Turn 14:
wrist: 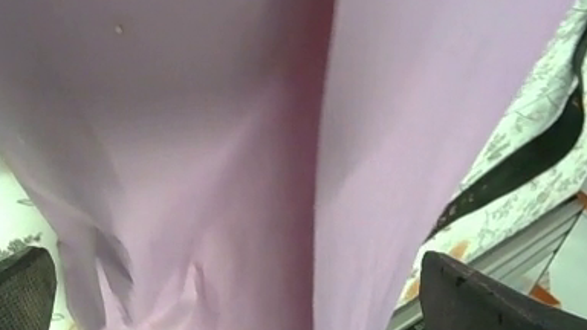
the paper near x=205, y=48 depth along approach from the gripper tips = 4.1 cm
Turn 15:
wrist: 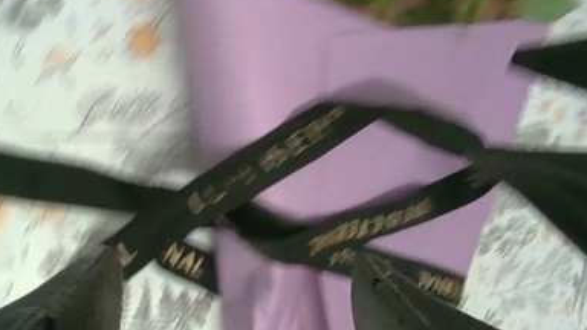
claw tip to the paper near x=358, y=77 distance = 21.3 cm
